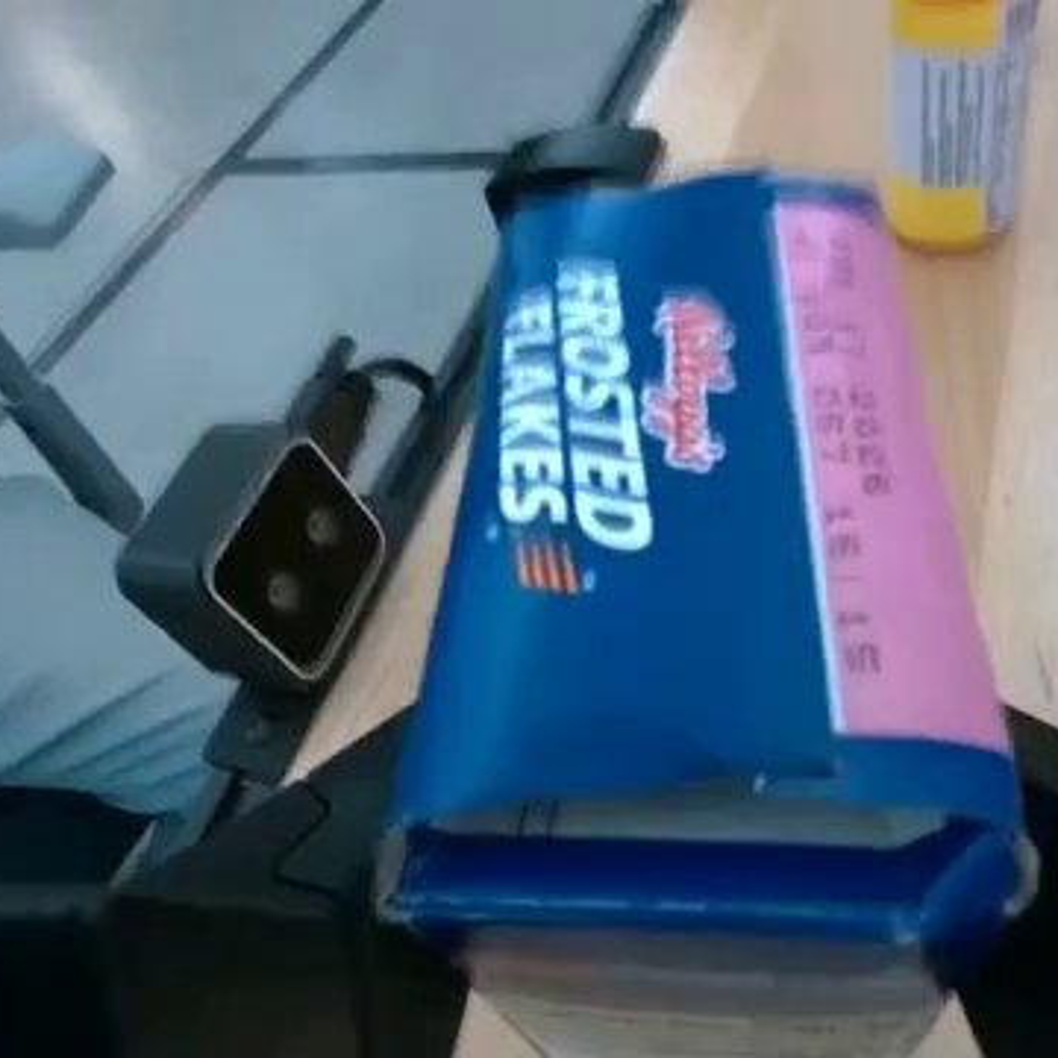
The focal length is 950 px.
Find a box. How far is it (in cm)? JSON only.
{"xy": [703, 856], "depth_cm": 5.8}
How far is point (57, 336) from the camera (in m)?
1.950
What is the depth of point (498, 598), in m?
0.066
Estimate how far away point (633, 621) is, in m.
0.063
